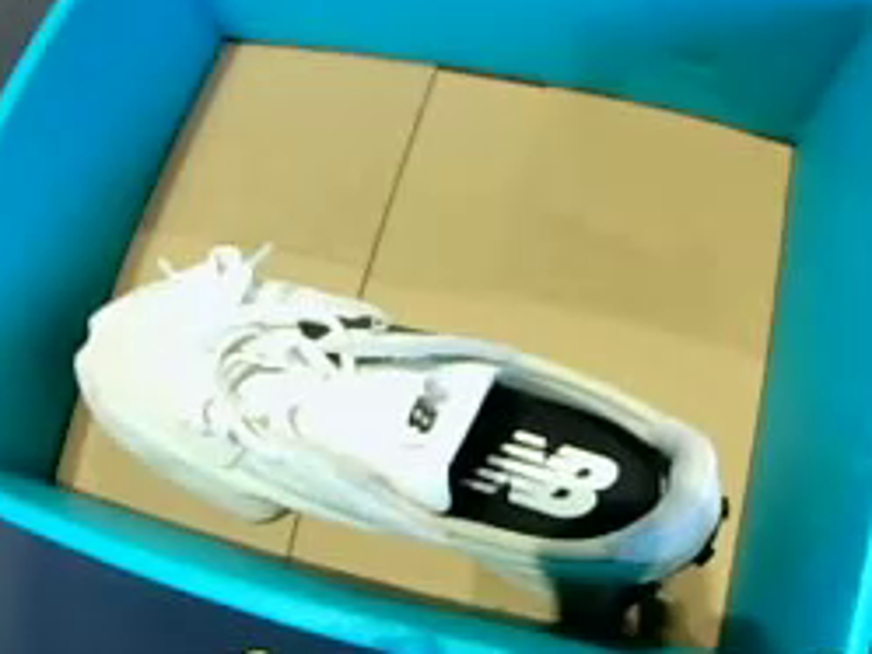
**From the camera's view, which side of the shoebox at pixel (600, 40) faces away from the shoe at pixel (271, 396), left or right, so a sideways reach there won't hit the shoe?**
right

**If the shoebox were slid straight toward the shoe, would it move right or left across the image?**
left

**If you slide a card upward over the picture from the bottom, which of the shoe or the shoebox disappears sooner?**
the shoe

